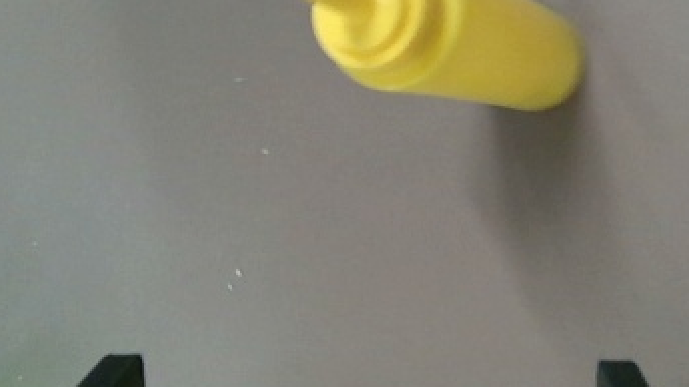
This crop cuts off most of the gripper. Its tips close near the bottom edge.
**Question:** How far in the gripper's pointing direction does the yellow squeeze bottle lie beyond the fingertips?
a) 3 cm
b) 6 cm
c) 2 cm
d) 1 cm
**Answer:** b

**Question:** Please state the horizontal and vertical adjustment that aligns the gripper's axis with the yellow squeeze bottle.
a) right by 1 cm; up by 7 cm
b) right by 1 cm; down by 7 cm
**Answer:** a

